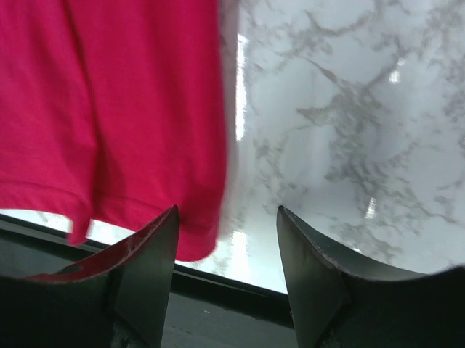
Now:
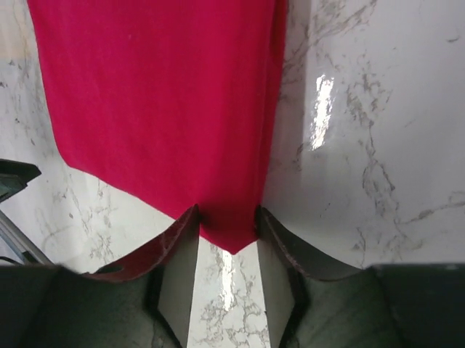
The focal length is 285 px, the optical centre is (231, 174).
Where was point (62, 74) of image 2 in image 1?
out of view
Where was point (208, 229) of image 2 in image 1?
moved
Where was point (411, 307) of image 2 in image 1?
on the gripper
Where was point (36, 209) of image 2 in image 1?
out of view
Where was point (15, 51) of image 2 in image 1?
out of view
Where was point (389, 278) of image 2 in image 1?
on the gripper
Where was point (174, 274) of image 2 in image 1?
on the gripper
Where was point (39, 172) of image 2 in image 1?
out of view
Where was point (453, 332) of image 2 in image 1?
on the gripper
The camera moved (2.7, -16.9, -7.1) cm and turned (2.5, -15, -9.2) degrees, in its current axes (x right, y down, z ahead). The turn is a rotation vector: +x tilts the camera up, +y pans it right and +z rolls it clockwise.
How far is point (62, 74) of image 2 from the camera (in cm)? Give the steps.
Same point in image 1: out of view, so can't triangulate
Depth ~ 21.3 cm
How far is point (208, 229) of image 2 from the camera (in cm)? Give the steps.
Same point in image 1: it moved, so can't triangulate
Depth ~ 15.9 cm
